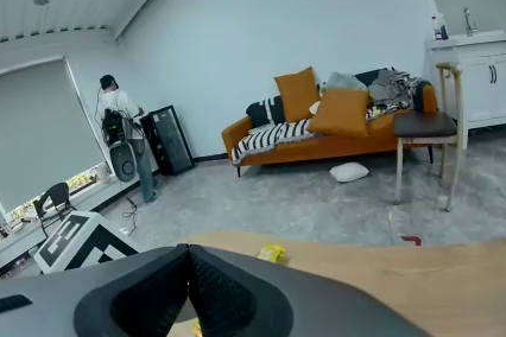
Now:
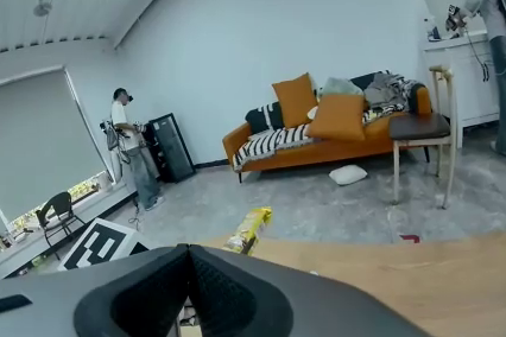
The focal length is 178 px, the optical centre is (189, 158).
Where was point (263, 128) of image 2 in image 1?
[263, 122]
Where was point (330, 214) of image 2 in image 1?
[329, 211]
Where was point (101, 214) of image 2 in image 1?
[99, 205]
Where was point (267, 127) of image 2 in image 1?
[268, 121]
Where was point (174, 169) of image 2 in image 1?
[172, 162]
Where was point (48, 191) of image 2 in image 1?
[46, 182]
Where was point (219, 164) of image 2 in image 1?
[218, 158]
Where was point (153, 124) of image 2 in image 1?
[153, 115]
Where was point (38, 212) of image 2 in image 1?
[36, 203]
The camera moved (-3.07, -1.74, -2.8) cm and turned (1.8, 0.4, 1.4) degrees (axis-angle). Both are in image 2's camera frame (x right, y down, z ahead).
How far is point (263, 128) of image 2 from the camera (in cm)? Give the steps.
In image 1: (263, 122)
Lens distortion: small
Corrected for the turn = (263, 122) rotated by (-1.8, -0.4, -1.4) degrees = (260, 126)
Parallax in x = 260 − 263 = -3 px, too small to triangulate
Depth ≈ 193.1 cm
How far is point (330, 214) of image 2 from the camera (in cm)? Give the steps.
In image 1: (329, 211)
Lens distortion: too large to triangulate
Depth ≈ 90.5 cm
